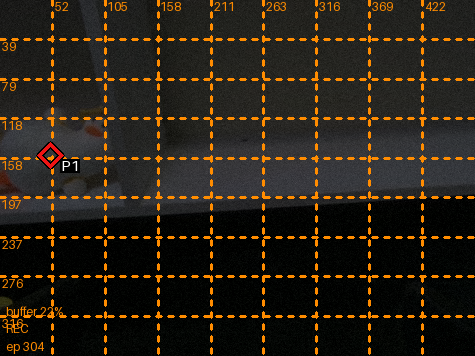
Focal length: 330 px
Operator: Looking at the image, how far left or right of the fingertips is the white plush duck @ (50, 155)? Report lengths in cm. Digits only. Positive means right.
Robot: -19.0
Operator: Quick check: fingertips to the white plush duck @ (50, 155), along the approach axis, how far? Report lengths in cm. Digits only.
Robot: 21.3
